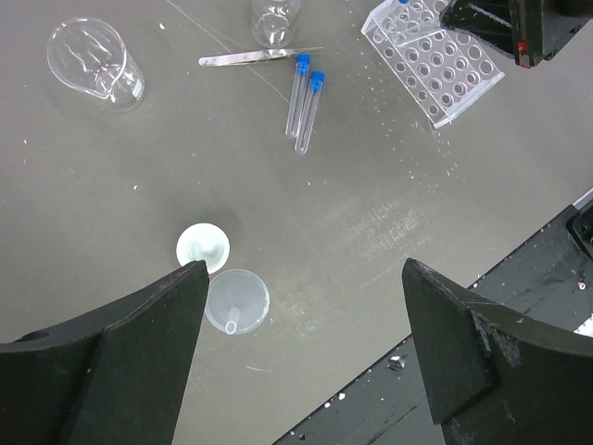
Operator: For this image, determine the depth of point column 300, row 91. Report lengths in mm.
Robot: 370 mm
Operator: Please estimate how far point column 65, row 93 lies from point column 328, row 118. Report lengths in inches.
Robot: 10.0 in
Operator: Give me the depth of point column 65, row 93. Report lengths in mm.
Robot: 340 mm
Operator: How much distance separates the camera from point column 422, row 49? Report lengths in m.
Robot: 0.390 m
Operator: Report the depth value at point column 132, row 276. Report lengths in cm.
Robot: 34.5 cm
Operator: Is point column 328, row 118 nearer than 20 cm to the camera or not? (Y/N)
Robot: N
